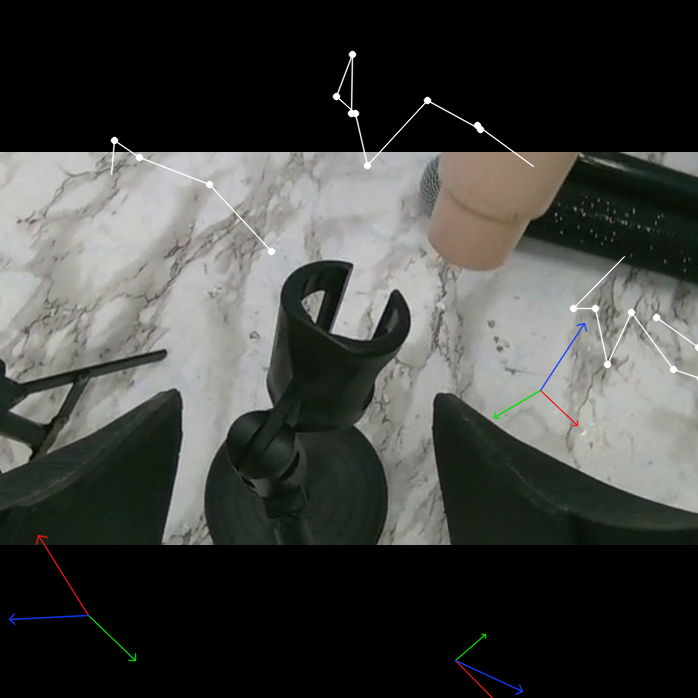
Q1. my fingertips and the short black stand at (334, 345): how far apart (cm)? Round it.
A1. About 2 cm

